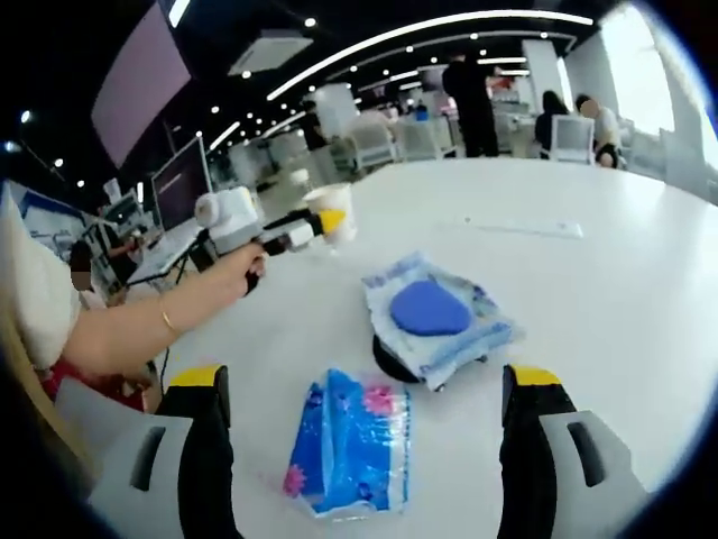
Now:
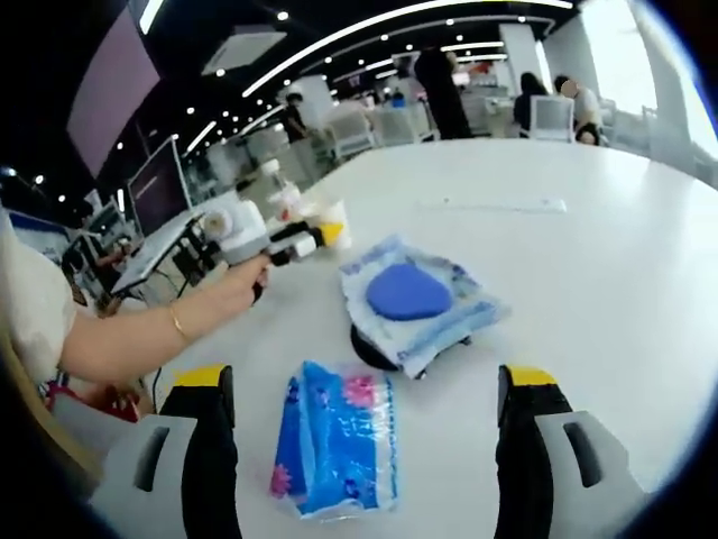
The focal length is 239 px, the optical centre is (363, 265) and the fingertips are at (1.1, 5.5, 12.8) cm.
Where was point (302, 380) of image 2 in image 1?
[326, 386]
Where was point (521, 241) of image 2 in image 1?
[537, 265]
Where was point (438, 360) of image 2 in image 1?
[456, 375]
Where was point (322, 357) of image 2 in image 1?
[345, 365]
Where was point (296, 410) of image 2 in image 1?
[318, 414]
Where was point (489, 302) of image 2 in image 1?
[506, 323]
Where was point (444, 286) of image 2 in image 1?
[464, 305]
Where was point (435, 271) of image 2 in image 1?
[456, 290]
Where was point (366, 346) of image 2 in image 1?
[388, 357]
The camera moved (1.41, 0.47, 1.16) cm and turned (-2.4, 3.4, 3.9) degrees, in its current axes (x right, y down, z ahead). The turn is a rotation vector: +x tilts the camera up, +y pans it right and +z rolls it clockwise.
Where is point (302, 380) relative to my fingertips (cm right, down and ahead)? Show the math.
Same point in image 1: (326, 386)
Lens distortion: too large to triangulate
Estimated depth ≈ 17.2 cm
Right of the camera ≈ -4.9 cm
Down from the camera ≈ 9.3 cm
From the fingertips = (right, down, depth) - fingertips = (-4.9, 9.3, 17.2) - (1.1, 5.5, 12.8) = (-6.0, 3.8, 4.4) cm
Is that point where the fingertips would close? no
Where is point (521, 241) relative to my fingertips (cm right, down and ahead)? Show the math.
Same point in image 1: (537, 265)
Lens distortion: too large to triangulate
Estimated depth ≈ 27.6 cm
Right of the camera ≈ 21.7 cm
Down from the camera ≈ -3.2 cm
From the fingertips = (right, down, depth) - fingertips = (21.7, -3.2, 27.6) - (1.1, 5.5, 12.8) = (20.6, -8.7, 14.8) cm
Is that point where the fingertips would close? no
